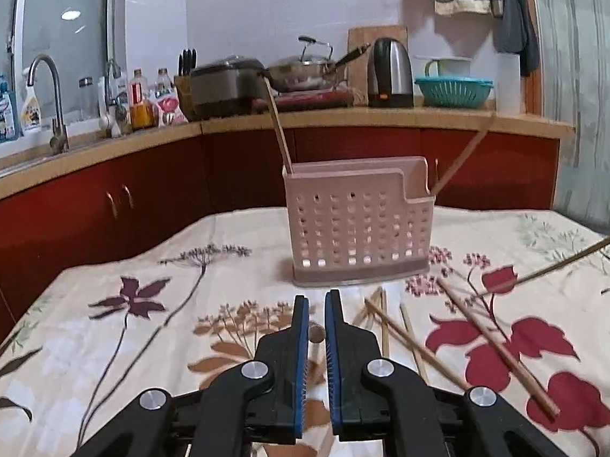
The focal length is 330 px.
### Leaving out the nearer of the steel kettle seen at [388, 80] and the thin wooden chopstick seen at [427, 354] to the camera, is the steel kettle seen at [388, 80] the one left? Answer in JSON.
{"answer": "yes"}

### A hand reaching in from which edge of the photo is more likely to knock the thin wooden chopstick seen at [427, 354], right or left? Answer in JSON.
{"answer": "right"}

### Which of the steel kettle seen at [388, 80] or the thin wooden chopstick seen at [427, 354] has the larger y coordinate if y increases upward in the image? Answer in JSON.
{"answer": "the steel kettle"}

